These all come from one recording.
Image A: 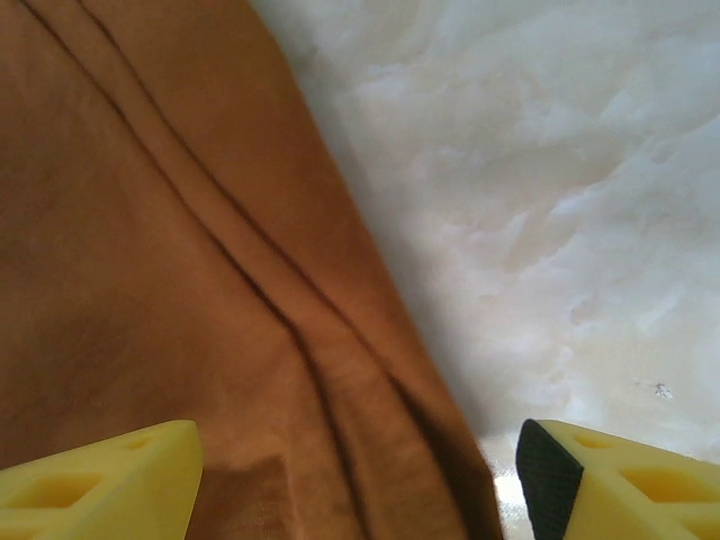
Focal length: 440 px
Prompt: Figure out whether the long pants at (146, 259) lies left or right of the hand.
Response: left

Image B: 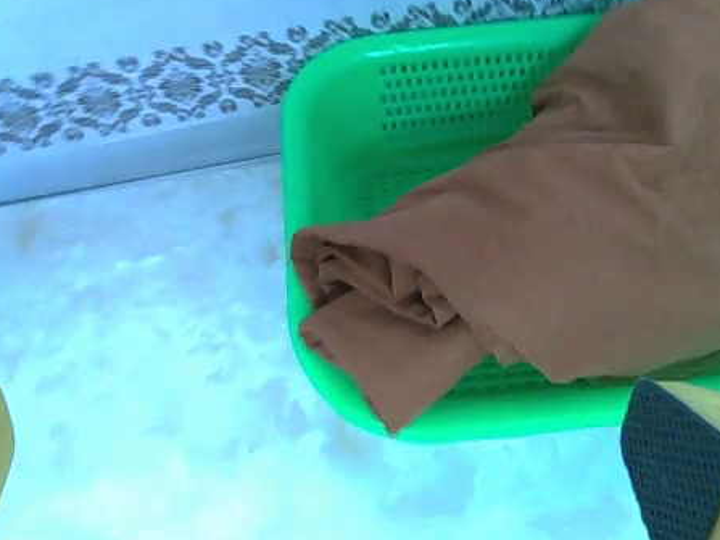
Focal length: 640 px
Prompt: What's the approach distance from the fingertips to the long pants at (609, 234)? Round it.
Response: 7 inches

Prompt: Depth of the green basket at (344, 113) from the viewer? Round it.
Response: 17 inches

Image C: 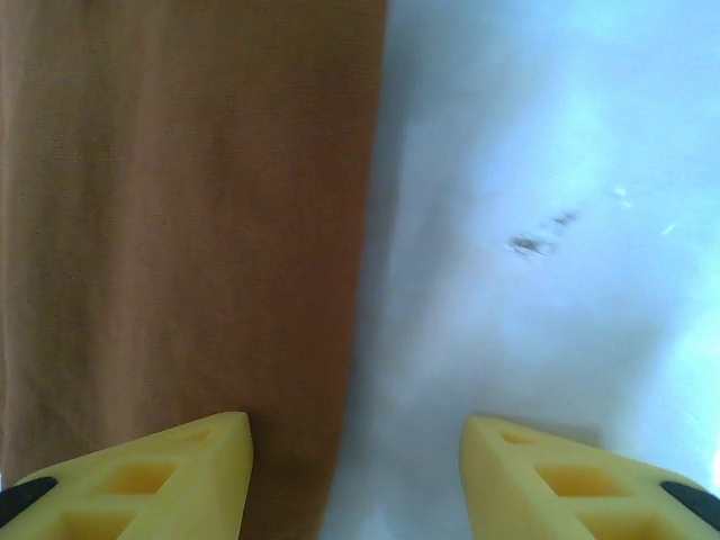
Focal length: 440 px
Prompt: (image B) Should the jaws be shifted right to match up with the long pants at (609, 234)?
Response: yes

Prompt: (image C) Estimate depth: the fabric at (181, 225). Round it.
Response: 4 inches

